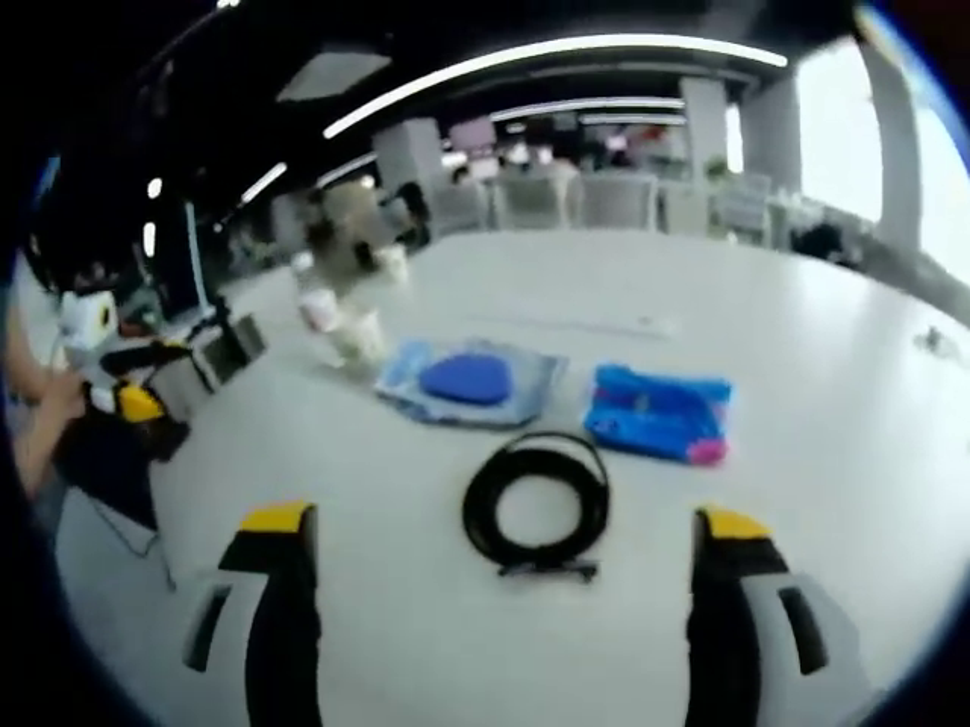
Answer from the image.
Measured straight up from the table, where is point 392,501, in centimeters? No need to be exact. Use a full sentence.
Measured up from the table, point 392,501 is at 0 cm.
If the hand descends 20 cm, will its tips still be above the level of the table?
No
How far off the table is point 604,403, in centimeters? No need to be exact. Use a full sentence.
Relative to the table, the height of point 604,403 is 2 cm.
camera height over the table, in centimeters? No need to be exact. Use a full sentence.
The lens's height over the table is 21 cm.
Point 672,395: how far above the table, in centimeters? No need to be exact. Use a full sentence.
Relative to the table, the height of point 672,395 is 3 cm.
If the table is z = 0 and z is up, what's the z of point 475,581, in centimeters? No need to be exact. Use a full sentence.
Point 475,581 is 0 cm above the table.
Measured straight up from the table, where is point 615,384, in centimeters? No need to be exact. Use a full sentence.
Point 615,384 is 3 cm above the table.
